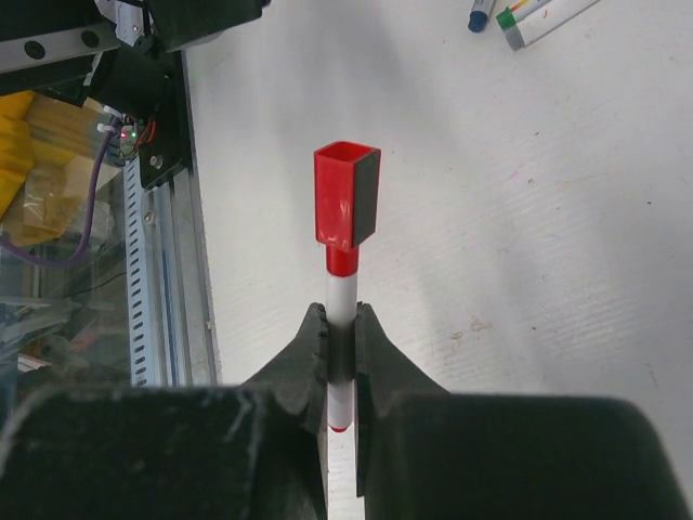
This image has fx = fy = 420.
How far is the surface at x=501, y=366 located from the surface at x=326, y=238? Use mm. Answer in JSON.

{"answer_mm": 150}

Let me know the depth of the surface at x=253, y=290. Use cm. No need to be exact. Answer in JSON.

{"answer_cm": 32}

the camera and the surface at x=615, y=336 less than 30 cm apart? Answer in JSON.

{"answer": true}

